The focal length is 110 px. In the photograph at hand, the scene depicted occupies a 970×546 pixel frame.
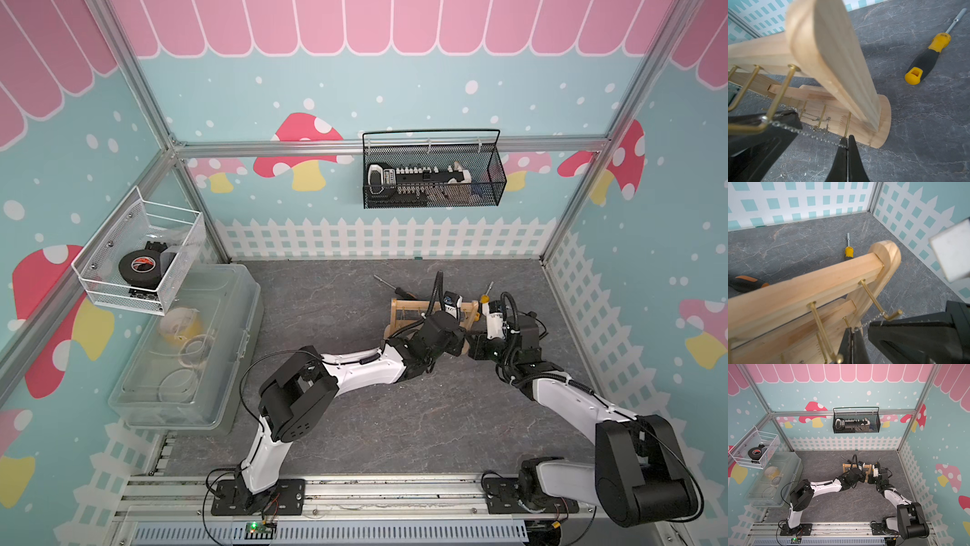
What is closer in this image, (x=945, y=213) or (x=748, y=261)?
(x=748, y=261)

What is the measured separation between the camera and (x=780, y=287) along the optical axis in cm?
6.4

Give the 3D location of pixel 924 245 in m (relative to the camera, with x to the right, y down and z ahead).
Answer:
(0.302, -0.103, 0.441)

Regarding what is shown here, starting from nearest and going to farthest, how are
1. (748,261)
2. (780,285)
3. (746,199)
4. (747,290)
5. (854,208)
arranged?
1. (780,285)
2. (747,290)
3. (748,261)
4. (746,199)
5. (854,208)

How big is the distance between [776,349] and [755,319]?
9.2 cm

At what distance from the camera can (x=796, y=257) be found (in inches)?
12.23

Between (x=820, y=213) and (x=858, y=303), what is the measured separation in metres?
0.437

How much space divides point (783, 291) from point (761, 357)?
100 mm

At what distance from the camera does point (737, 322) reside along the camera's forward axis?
52 mm

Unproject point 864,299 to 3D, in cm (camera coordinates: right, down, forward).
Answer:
(1.9, 2.9, 13.4)

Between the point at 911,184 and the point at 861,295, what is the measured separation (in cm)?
48.6

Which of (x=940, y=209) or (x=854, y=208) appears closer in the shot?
(x=940, y=209)

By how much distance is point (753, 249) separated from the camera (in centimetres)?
29.6

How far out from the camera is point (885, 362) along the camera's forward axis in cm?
21.0

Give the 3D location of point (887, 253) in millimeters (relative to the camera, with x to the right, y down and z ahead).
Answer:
(29, -14, 84)

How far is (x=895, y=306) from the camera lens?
28.3cm

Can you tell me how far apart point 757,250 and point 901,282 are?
40.4cm

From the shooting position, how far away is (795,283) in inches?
2.63

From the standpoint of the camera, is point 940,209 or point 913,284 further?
point 940,209

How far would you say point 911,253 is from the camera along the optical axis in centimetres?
42.5

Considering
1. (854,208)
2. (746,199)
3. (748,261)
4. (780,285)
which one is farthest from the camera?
(854,208)

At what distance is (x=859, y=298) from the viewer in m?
0.144

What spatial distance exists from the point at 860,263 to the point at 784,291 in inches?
2.07
